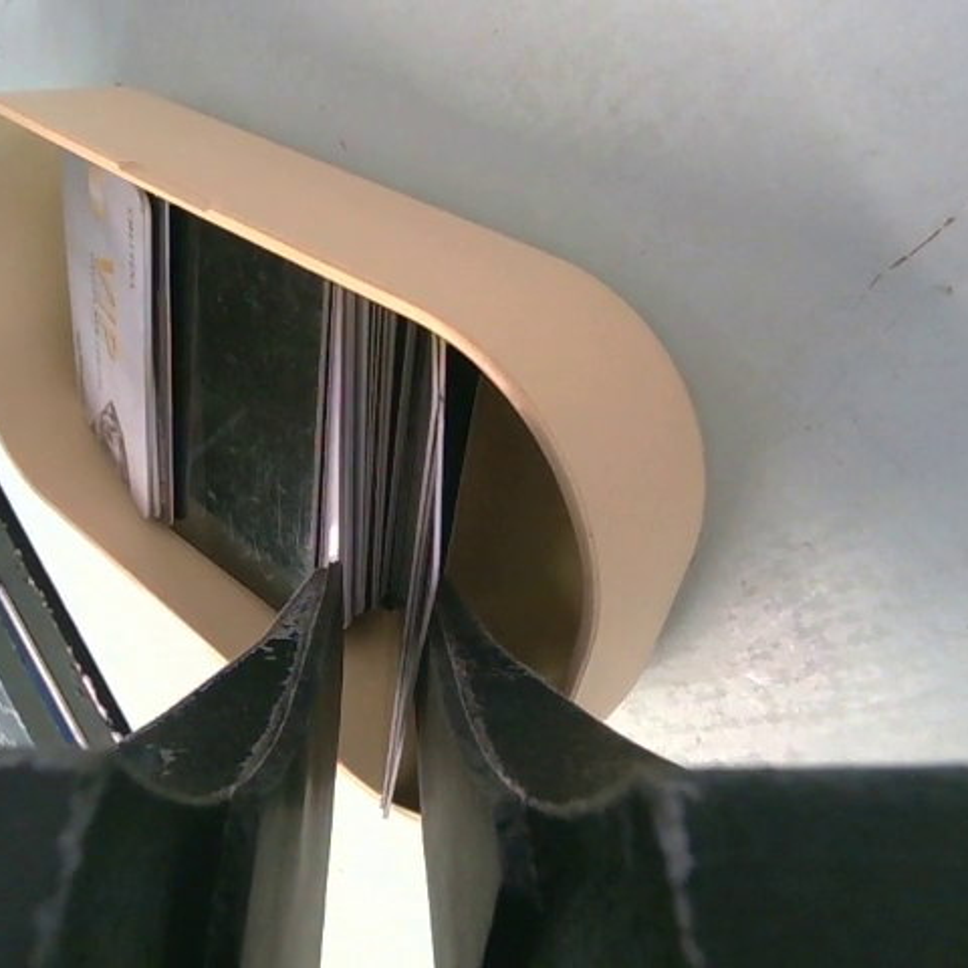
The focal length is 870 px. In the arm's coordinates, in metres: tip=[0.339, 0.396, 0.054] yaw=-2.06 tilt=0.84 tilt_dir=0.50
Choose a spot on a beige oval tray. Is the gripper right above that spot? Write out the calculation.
Beige oval tray: pixel (583, 478)
Spot straight below the gripper: (495, 512)
Offset right in the picture ≈ 0.038 m
Offset up in the picture ≈ 0.034 m
Picture right, in the arm's axes = (cos(yaw), sin(yaw)) = (cos(-2.06), sin(-2.06)) = (-0.470, -0.883)
Picture up, in the arm's axes = (-sin(yaw), cos(yaw)) = (0.883, -0.470)
Move = offset right × picture right + offset up × picture up = 0.038 × (-0.470, -0.883) + 0.034 × (0.883, -0.470) = (0.012, -0.050) m
New position = tip + move = (0.339, 0.396) + (0.012, -0.050) = (0.351, 0.346) m
Distance to move = √(0.012² + (-0.050)²) = 0.051 m
Lined up (within 0.02 m)? 0.051 ≥ 0.02, so no
